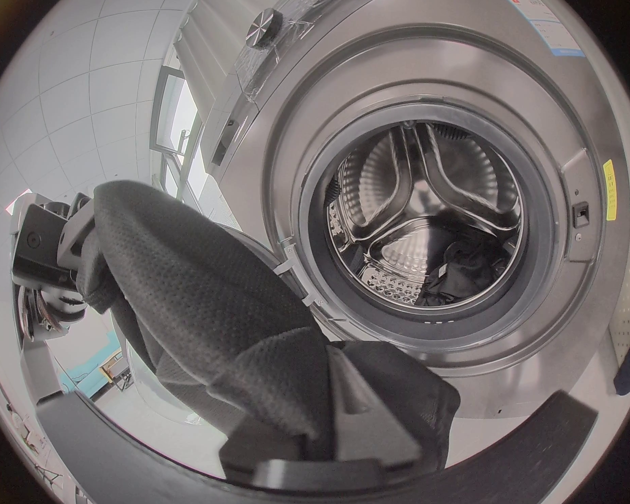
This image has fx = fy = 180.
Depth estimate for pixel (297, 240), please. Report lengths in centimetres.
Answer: Depth: 28 centimetres.
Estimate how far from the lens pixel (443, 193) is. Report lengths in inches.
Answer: The camera is 13 inches from pixel (443, 193).
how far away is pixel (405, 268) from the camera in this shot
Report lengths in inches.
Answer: Around 20 inches.
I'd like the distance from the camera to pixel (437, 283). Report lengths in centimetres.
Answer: The camera is 33 centimetres from pixel (437, 283).
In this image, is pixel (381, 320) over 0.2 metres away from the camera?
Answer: Yep.
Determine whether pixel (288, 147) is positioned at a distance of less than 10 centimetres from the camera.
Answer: Nope.
